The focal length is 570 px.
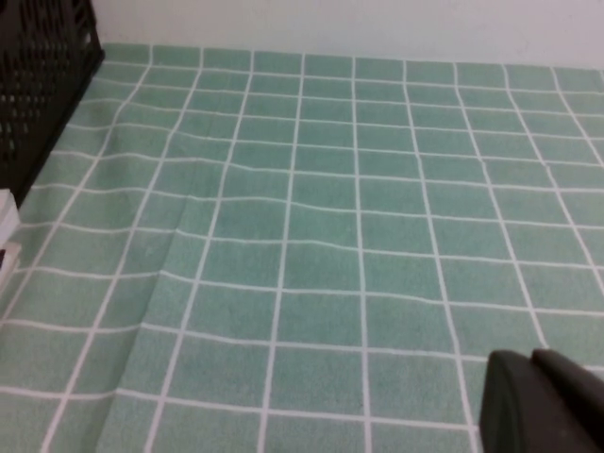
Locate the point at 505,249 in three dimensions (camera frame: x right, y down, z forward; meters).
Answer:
(0.128, 0.010, 0.349)

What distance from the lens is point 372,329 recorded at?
300mm

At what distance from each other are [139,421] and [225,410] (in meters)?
0.038

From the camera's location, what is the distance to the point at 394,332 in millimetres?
299

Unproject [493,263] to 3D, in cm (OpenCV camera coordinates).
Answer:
(11.8, 1.8, 34.0)

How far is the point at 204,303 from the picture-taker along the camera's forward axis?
0.306 meters

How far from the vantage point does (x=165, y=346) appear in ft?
0.932

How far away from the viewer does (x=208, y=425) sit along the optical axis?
0.256 m

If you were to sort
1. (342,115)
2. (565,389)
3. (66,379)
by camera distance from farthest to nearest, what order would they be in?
(342,115), (66,379), (565,389)

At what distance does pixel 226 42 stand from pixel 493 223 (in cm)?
28.9

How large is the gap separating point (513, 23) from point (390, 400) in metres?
0.375

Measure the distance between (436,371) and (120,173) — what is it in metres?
0.236

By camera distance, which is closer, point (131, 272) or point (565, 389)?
point (565, 389)

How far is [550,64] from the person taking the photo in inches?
20.61

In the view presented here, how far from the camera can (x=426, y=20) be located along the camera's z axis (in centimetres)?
49.6

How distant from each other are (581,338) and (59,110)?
1.201ft

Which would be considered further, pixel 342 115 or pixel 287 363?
pixel 342 115

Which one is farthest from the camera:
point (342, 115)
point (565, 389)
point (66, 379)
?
point (342, 115)

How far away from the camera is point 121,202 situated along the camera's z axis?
0.360 meters

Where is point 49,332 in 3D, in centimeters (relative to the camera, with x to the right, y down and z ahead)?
(-12.2, 5.0, 28.7)

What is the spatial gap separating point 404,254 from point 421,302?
0.037 m

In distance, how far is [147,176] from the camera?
38.0 centimetres

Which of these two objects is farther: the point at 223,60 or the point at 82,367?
the point at 223,60
